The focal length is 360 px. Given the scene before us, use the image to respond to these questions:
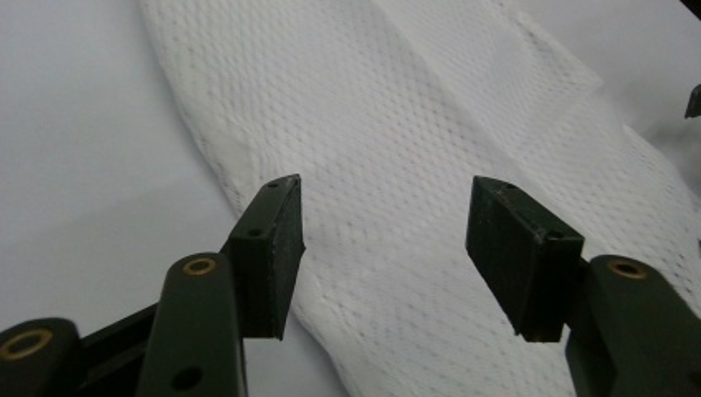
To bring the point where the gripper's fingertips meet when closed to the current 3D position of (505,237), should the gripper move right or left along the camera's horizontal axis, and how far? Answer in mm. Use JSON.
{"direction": "right", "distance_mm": 26}

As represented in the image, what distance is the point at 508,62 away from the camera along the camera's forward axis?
0.834ft

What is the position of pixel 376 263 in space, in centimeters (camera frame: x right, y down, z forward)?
(1.2, 2.9, 15.8)

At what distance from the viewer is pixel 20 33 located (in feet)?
0.51

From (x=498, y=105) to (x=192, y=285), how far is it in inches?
8.64

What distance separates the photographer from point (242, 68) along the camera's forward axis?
0.17 meters

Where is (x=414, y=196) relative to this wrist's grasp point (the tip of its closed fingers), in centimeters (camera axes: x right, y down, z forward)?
(2.2, -0.8, 6.8)

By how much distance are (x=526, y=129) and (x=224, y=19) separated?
0.621ft

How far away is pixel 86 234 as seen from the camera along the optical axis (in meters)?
0.13

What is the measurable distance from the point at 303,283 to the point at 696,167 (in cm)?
33.1

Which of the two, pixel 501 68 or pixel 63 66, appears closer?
pixel 63 66

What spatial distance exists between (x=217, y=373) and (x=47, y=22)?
19.1 centimetres

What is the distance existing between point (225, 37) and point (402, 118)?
0.10 m

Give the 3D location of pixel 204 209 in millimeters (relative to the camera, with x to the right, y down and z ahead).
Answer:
(-59, 5, 147)

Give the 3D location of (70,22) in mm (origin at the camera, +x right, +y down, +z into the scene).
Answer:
(-128, -81, 163)

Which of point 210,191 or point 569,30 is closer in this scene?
point 210,191

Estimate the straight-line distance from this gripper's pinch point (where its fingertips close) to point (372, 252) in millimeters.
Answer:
51

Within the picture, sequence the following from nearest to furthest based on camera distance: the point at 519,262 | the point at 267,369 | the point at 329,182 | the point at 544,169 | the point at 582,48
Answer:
the point at 519,262 < the point at 267,369 < the point at 329,182 < the point at 544,169 < the point at 582,48

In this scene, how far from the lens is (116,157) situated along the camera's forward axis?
14.6 centimetres

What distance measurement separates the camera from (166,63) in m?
0.16

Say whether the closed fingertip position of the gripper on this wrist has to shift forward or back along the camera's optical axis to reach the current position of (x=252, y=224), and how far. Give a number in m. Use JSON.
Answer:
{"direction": "back", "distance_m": 0.032}

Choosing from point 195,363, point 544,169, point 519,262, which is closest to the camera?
point 195,363

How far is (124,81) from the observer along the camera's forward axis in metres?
0.16

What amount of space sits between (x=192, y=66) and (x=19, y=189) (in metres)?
0.08

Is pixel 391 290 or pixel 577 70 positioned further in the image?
pixel 577 70

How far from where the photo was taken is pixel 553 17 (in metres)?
0.31

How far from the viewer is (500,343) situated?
160 millimetres
